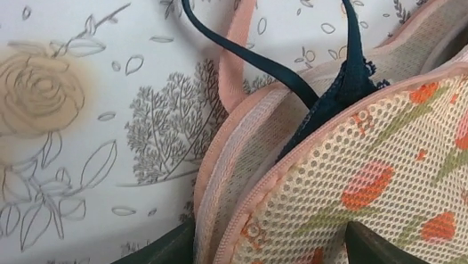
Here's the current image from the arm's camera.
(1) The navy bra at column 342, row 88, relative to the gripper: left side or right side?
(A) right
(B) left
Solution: A
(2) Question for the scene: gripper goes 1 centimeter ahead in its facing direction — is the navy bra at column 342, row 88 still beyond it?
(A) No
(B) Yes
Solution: B
